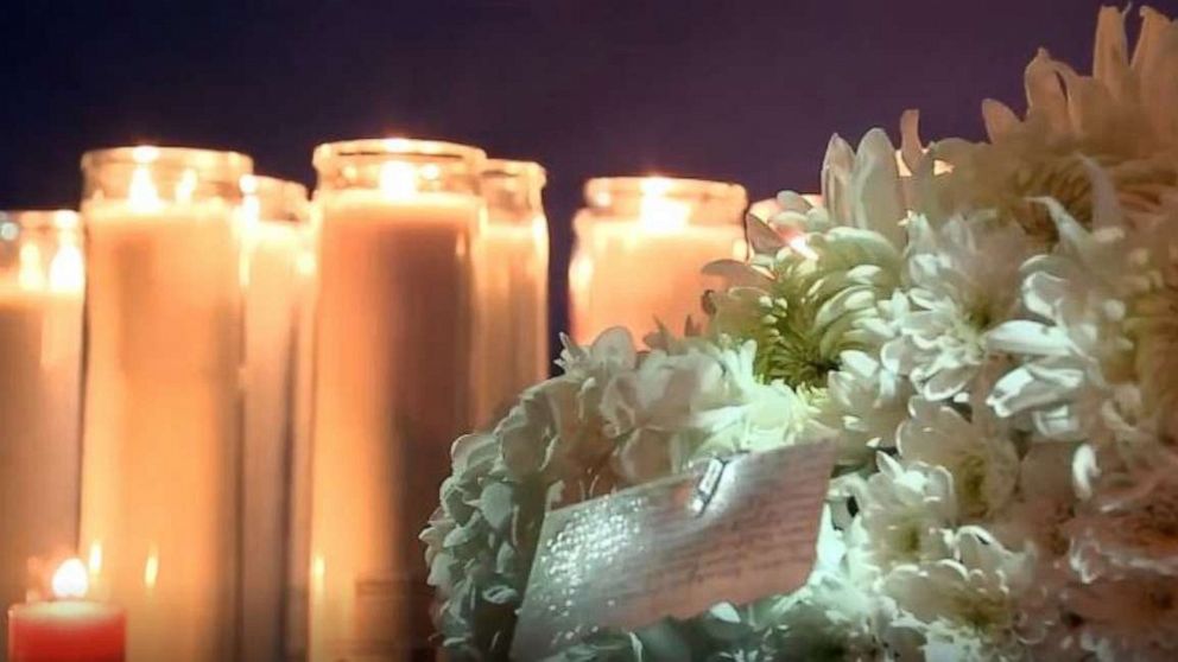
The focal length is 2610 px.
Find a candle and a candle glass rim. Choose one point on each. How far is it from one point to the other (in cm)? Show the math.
Candle: at (511, 287), depth ≈ 106.1 cm
Candle glass rim: at (170, 158), depth ≈ 97.9 cm
Offset across the image ≈ 13.4 cm
Depth offset = 106.1 - 97.9 = 8.2 cm
Straight-line distance = sqrt(offset across the image^2 + depth offset^2) = sqrt(13.4^2 + 8.2^2) = 15.7 cm
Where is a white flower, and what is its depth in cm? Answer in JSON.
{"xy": [954, 299], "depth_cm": 71.6}
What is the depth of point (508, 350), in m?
1.062
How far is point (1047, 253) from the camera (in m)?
0.713
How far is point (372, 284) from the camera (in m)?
0.950
